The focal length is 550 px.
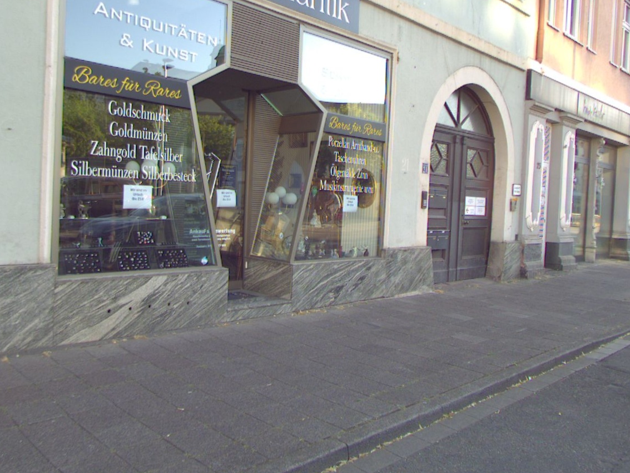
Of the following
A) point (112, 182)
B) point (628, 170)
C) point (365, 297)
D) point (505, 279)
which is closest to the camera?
point (112, 182)

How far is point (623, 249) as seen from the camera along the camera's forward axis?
629 inches

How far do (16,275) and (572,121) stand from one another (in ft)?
38.0

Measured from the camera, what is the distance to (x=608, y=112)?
1404 cm

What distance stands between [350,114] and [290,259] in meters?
2.67

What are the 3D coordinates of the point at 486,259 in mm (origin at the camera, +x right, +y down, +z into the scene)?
(3097, 389, 10531)

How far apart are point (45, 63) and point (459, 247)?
7.45 m

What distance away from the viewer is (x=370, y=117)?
795 cm

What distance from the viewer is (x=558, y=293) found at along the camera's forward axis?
927 cm

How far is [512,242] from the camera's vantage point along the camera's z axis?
10526mm

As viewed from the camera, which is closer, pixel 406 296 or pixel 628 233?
pixel 406 296

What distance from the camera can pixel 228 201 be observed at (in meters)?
6.81

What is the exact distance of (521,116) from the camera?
1064cm

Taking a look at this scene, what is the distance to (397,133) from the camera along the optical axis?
25.7 ft

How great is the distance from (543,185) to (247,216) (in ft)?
21.9

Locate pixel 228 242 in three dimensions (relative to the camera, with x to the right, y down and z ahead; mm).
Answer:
(-1089, 77, 6861)

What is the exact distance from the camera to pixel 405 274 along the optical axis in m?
8.08

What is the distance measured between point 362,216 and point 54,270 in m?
4.49

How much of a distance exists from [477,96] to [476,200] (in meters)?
1.75

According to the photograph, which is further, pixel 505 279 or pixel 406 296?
pixel 505 279

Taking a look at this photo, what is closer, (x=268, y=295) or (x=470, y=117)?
(x=268, y=295)

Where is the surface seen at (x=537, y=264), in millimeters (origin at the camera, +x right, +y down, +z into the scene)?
(4206, 502, 11092)

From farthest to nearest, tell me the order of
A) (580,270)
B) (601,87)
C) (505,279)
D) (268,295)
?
1. (601,87)
2. (580,270)
3. (505,279)
4. (268,295)
